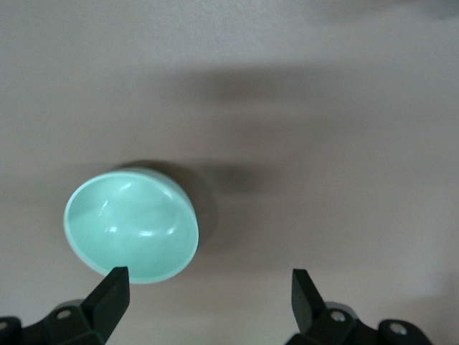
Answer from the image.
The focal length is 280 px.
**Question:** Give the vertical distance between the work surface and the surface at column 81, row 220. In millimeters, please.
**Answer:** ~35 mm

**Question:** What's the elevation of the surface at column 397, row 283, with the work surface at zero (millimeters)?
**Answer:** ~0 mm

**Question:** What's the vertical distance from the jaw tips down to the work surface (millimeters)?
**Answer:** ~161 mm

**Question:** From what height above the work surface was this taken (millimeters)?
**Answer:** ~284 mm

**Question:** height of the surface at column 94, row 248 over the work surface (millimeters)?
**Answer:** ~37 mm

